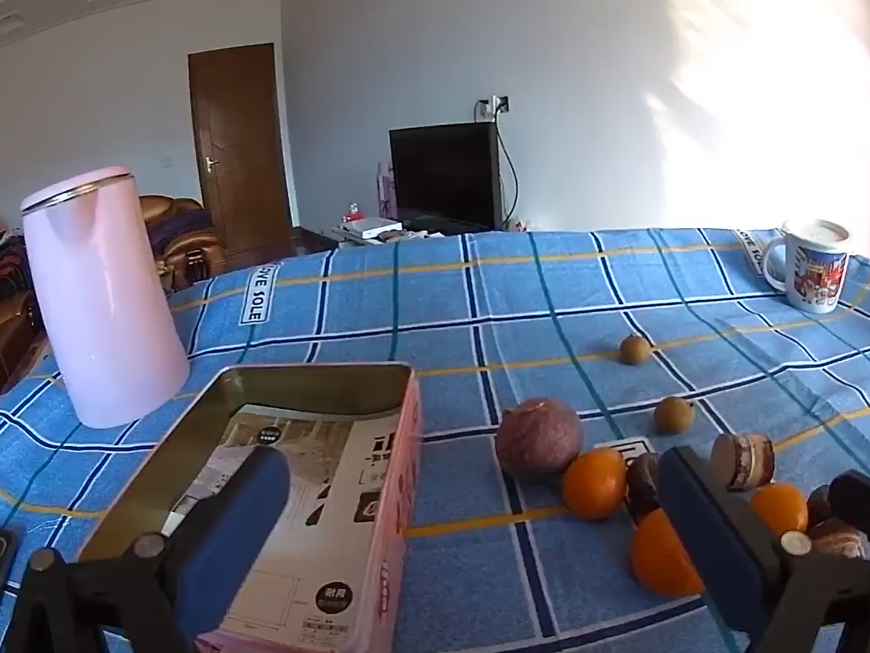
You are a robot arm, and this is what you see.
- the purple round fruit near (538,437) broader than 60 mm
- No
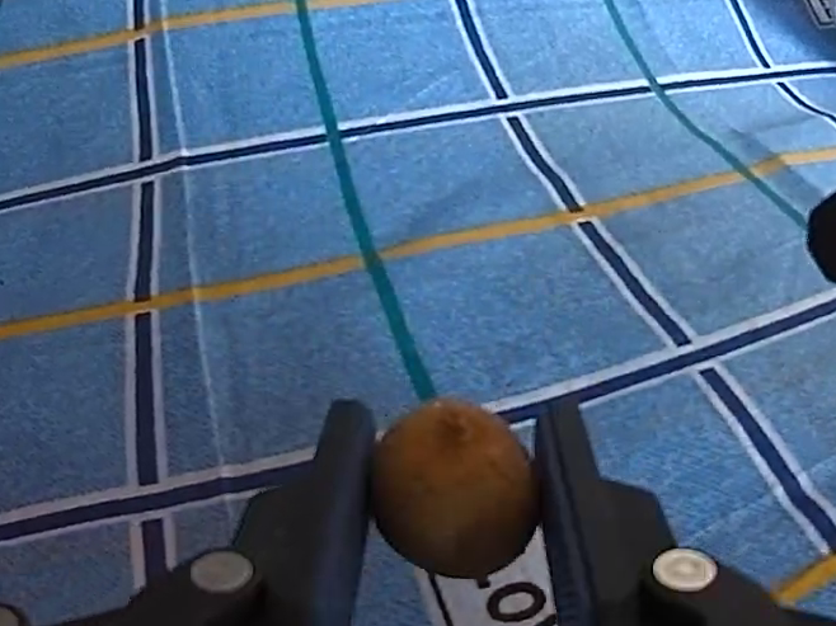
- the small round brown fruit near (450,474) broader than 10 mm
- Yes
